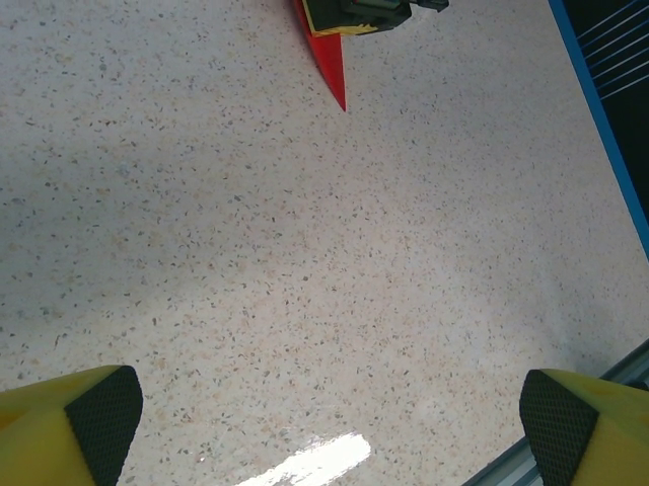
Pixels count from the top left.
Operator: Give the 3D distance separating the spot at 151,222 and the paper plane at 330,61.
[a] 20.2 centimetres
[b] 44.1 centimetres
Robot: [a] 20.2 centimetres
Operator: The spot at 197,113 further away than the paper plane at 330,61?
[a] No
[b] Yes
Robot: [a] No
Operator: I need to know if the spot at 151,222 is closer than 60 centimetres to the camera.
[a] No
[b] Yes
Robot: [b] Yes
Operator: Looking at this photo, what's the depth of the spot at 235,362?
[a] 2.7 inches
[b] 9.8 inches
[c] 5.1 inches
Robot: [b] 9.8 inches
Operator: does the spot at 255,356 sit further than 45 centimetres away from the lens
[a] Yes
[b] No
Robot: [b] No
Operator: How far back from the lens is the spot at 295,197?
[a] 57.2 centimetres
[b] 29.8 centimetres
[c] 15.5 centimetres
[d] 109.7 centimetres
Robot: [b] 29.8 centimetres
